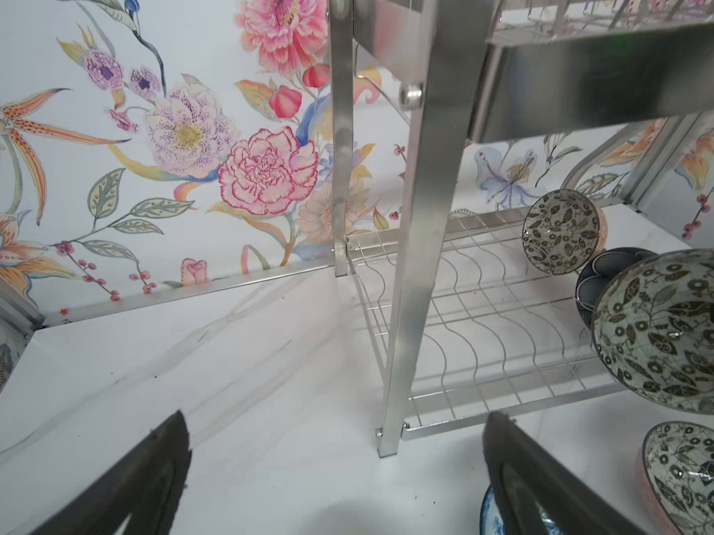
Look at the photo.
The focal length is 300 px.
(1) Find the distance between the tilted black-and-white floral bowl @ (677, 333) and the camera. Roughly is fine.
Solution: 27 centimeters
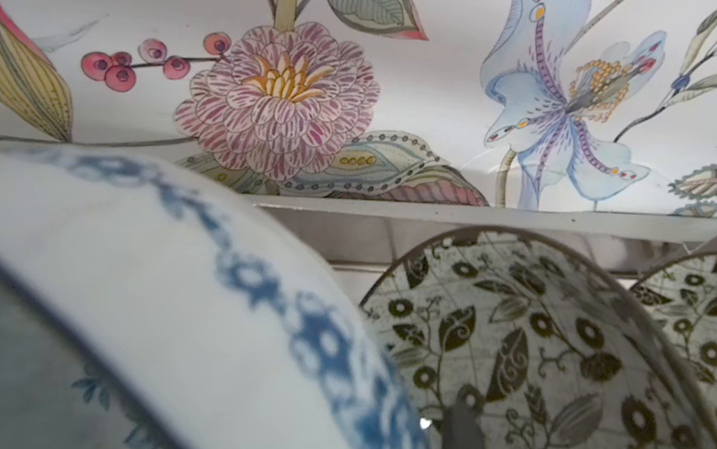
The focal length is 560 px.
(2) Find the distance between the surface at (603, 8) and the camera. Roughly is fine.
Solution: 26 centimeters
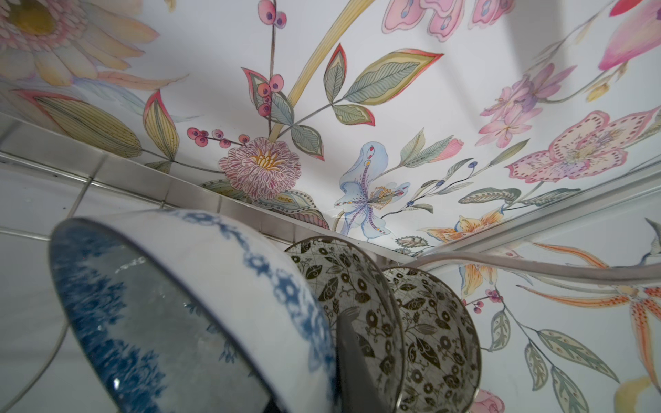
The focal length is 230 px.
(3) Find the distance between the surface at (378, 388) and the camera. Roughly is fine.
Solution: 14 centimeters
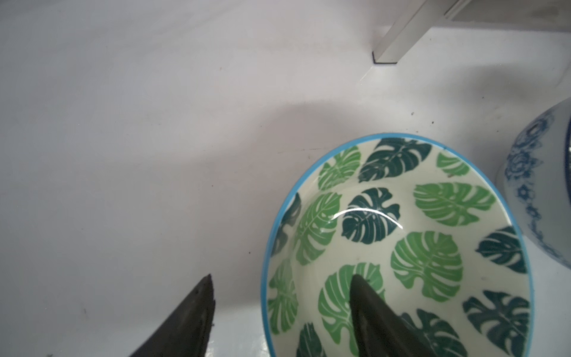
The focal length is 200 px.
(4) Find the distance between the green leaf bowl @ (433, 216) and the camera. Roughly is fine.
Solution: 12 centimeters
